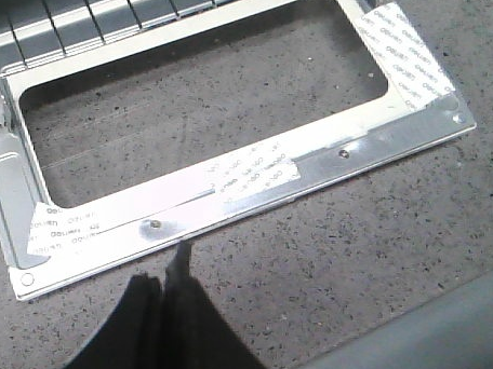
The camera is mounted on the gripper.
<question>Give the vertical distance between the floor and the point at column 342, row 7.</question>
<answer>Its height is 0.037 meters.</answer>
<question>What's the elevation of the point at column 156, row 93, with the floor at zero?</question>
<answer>It's 0.000 meters up.</answer>
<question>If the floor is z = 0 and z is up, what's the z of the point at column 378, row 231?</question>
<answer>Its height is 0.000 meters.</answer>
